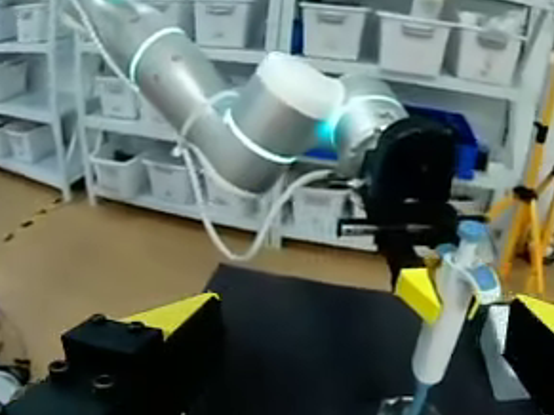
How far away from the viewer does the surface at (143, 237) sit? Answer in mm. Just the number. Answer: 2096
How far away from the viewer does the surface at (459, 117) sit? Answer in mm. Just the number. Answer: 1920
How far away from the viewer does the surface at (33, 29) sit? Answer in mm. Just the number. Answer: 1920
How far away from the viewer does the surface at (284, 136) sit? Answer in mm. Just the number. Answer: 438
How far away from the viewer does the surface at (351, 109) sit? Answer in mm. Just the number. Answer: 443
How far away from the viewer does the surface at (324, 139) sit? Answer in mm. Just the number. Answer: 476
